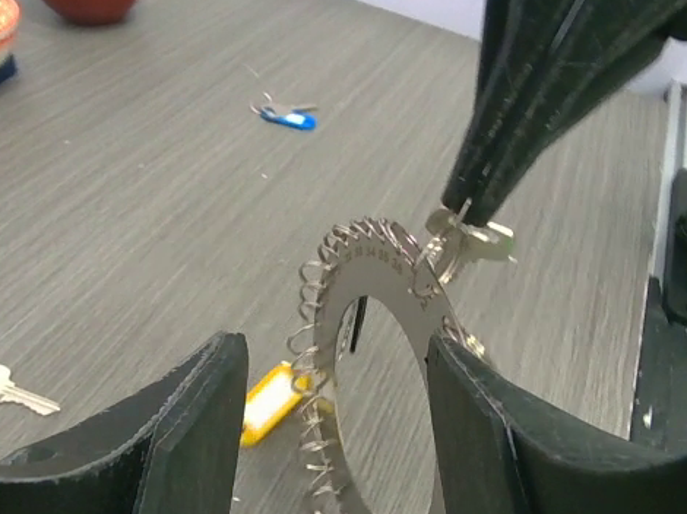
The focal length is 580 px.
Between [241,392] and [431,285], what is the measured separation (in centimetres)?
5.7

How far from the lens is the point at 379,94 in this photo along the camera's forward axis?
0.552 meters

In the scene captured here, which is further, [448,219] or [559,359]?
[559,359]

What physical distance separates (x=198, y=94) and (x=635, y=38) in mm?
443

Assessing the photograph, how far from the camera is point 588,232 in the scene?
1.447ft

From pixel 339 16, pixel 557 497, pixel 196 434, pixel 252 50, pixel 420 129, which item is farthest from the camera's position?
pixel 339 16

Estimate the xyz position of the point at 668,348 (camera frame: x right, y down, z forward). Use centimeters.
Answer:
(21.0, 5.9, 36.4)

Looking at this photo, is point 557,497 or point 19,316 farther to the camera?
point 19,316

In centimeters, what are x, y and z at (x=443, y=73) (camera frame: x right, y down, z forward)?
(10.4, -19.0, 60.2)

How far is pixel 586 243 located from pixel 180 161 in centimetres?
31.3

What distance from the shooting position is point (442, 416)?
0.428 ft

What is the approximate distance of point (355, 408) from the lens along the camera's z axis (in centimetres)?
30.4

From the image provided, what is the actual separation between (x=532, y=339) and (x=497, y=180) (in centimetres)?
25.0

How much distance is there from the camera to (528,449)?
0.243 feet

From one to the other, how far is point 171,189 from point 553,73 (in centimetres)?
33.8

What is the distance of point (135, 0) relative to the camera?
0.578 meters

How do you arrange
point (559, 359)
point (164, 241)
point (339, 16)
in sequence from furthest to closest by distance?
point (339, 16), point (164, 241), point (559, 359)

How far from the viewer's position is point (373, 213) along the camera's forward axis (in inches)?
16.65

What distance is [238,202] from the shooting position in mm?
413

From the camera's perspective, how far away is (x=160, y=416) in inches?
3.59

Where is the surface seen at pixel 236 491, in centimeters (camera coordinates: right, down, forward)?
(-5.0, 11.0, 26.4)

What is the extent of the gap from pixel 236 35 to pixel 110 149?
0.229m
